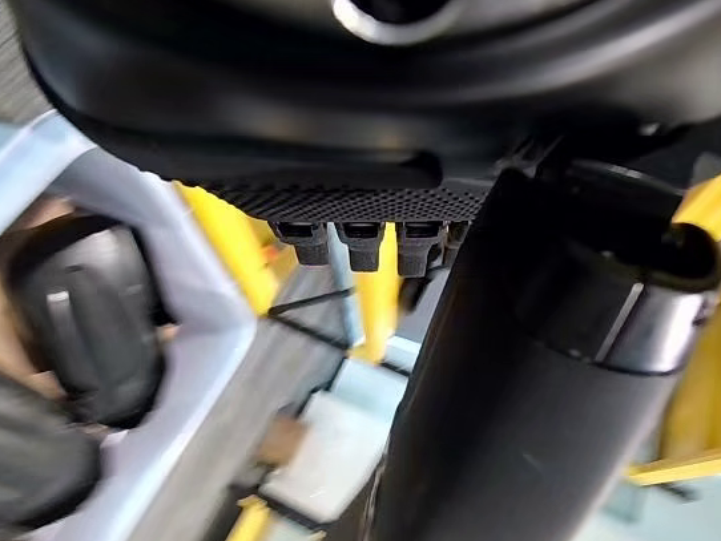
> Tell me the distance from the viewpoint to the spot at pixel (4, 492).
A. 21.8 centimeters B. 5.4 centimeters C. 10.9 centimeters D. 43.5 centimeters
D
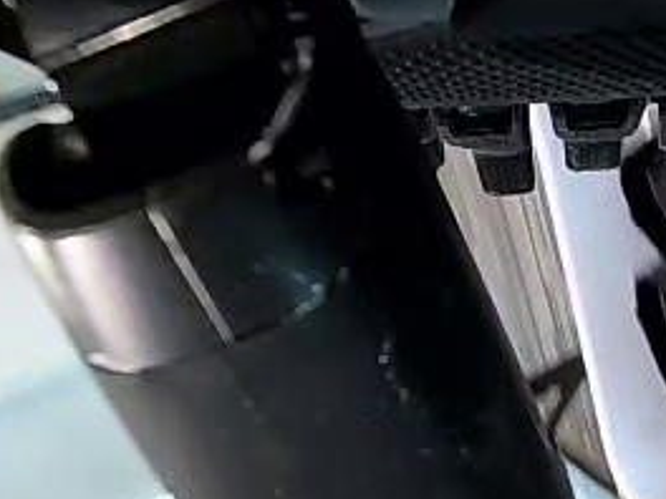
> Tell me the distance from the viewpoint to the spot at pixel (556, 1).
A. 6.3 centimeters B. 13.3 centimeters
A
